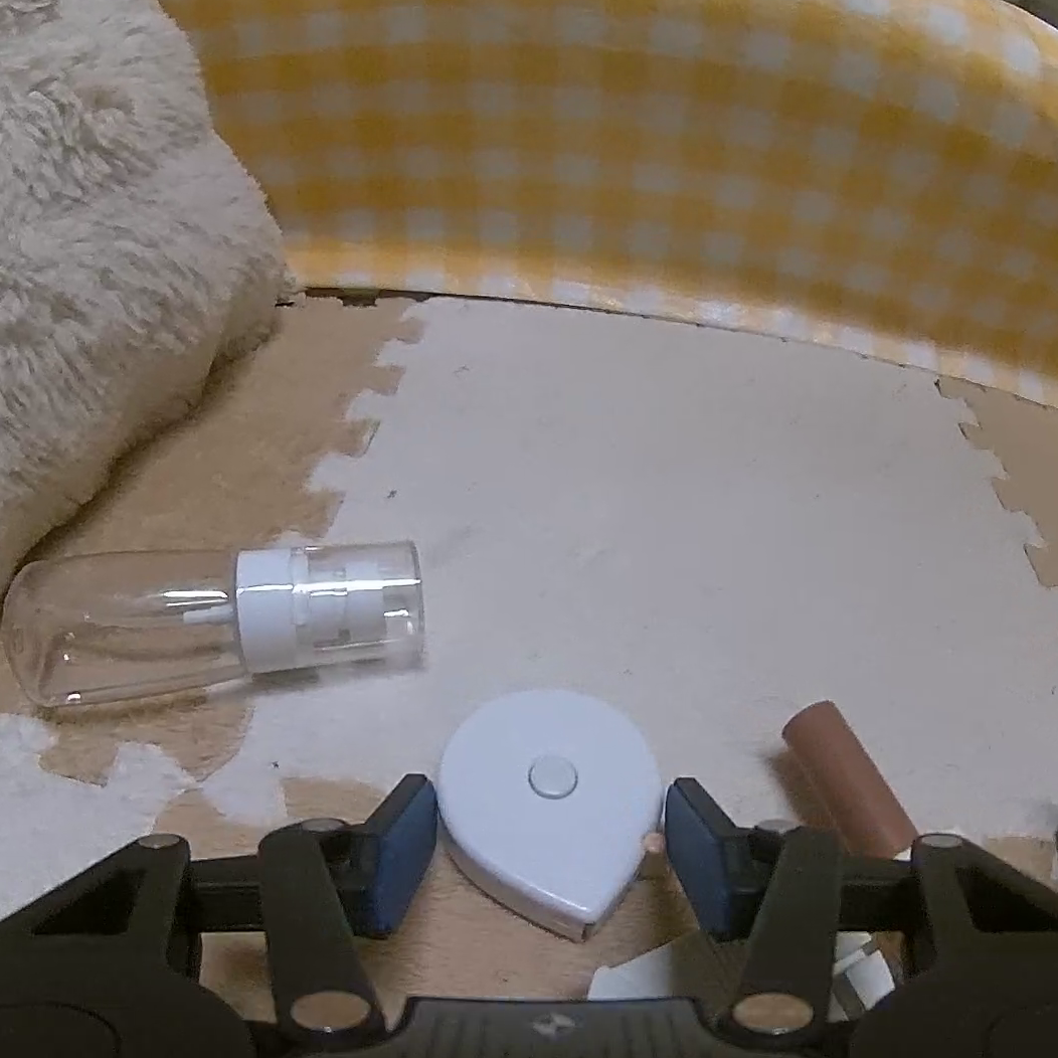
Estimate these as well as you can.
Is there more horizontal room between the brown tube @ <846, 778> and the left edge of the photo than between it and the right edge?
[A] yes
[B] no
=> A
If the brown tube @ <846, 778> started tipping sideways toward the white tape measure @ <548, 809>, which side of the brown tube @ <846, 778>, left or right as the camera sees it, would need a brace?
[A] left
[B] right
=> A
